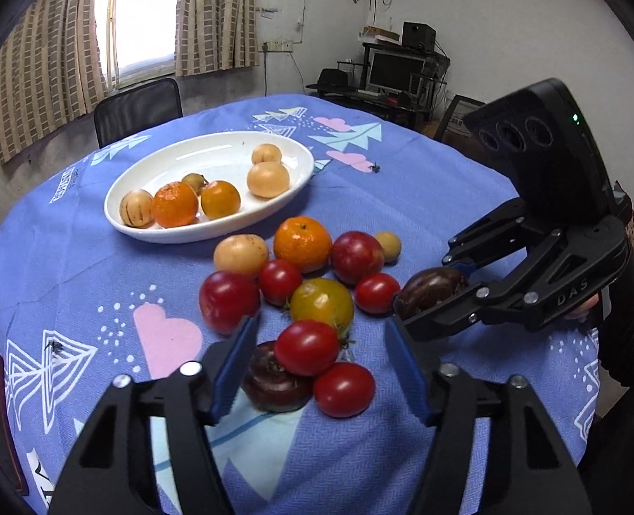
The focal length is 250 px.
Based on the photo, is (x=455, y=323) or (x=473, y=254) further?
(x=473, y=254)

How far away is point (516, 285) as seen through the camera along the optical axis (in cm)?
9.1

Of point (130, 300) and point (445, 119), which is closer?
point (130, 300)

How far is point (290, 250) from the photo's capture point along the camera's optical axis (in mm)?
179

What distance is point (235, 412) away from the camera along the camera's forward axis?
0.117 metres

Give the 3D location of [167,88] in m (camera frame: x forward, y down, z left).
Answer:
(0.807, -0.760, 0.680)

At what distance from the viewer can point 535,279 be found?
0.290 feet

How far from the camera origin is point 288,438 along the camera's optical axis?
107 millimetres

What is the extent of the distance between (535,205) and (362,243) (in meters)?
0.131

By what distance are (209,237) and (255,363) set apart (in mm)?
117

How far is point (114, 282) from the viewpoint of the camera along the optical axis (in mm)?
174

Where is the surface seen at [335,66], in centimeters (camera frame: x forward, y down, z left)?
(145.0, -137.6, -13.4)

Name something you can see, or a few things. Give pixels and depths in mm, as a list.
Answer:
- yellow-green tomato (322, 302): 139 mm
- white oval plate (221, 151): 342 mm
- monitor (392, 70): 1346 mm
- dark purple tomato (433, 289): 124 mm
- red tomato (307, 347): 111 mm
- black chair (138, 107): 769 mm

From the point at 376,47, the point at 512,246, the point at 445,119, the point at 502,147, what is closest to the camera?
the point at 502,147

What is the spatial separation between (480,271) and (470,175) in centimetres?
21.9

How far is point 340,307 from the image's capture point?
140 mm

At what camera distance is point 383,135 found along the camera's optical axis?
43.0 cm

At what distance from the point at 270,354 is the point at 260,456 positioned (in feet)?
0.194
